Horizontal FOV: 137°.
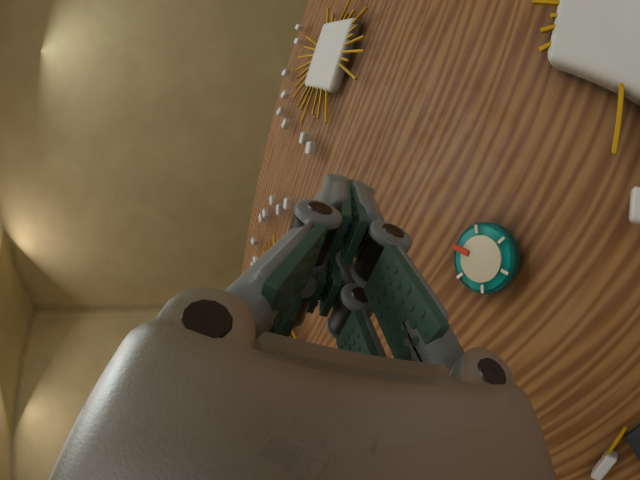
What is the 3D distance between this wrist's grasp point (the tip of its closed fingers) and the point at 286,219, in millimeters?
537

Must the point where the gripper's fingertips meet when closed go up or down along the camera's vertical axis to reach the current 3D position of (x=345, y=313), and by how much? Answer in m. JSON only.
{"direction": "down", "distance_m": 0.030}

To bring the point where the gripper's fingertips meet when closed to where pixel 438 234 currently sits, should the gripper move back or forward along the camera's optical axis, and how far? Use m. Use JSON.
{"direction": "forward", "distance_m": 0.159}

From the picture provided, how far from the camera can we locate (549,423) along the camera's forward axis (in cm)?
14.6

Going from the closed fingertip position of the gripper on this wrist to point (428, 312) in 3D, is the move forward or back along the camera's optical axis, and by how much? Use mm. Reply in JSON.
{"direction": "back", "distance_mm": 70}

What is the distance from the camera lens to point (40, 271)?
145.0cm

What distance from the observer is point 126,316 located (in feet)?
6.735

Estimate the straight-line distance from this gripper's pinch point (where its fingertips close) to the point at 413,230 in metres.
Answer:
0.221

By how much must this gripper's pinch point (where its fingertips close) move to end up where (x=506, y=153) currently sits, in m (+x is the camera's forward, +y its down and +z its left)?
(0.079, -0.083, -0.176)

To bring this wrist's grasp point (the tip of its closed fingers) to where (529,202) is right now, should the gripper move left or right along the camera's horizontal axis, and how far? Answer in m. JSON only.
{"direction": "right", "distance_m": 0.186}

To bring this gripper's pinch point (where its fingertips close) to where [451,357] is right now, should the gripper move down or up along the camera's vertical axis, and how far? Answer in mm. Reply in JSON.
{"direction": "down", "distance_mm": 29}

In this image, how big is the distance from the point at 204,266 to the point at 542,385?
248.8 cm

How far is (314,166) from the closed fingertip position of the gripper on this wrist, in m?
0.432

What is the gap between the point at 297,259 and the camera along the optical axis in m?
0.061

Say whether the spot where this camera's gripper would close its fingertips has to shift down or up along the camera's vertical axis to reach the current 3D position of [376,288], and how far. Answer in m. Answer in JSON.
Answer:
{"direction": "down", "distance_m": 0.017}

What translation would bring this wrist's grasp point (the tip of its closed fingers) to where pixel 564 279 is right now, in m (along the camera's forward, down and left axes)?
(0.033, 0.036, -0.205)

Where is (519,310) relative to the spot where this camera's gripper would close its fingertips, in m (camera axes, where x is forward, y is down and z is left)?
(0.070, 0.069, -0.183)

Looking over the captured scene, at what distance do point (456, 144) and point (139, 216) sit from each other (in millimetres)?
2154

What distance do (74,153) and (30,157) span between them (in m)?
0.413

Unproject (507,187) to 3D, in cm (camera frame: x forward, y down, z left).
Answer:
(21.1, -5.1, -18.1)
